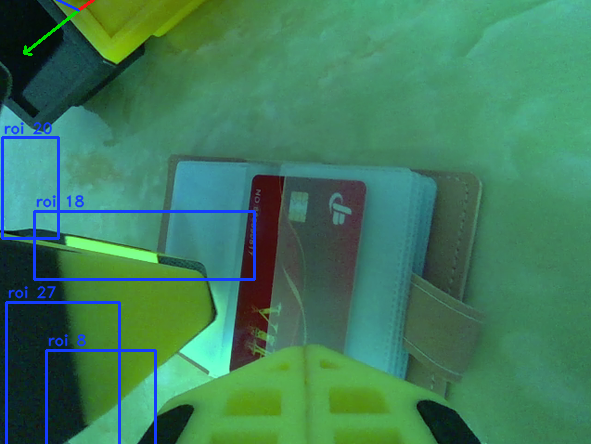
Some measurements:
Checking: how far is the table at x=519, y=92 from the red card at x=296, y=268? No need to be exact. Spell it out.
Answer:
ninety-one millimetres
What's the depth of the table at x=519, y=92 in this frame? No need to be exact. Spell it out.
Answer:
one hundred six millimetres
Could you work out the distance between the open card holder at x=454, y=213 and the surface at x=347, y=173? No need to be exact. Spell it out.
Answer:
thirty-six millimetres
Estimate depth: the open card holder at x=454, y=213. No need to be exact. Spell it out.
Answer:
one hundred twelve millimetres
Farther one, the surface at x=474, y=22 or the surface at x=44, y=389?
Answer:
the surface at x=474, y=22
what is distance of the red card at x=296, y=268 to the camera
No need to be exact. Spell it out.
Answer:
one hundred thirty-three millimetres
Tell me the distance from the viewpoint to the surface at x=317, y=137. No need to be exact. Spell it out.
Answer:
one hundred fifty millimetres
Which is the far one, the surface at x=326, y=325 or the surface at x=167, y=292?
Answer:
the surface at x=326, y=325
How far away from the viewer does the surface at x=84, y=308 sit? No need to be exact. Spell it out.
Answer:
seventy-two millimetres
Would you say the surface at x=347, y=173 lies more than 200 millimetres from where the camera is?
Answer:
no
